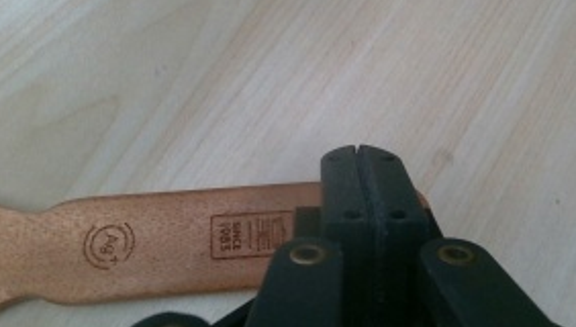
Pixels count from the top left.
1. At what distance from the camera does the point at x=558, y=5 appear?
138 millimetres
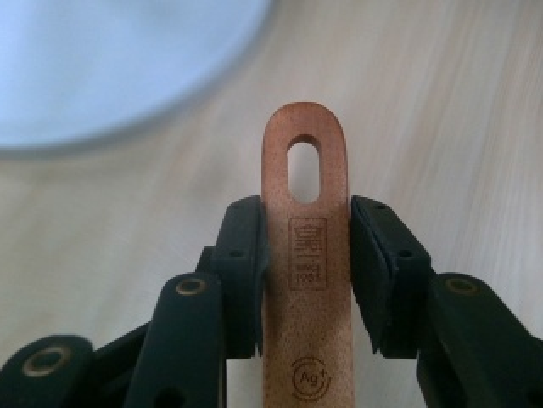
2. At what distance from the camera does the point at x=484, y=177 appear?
156 millimetres
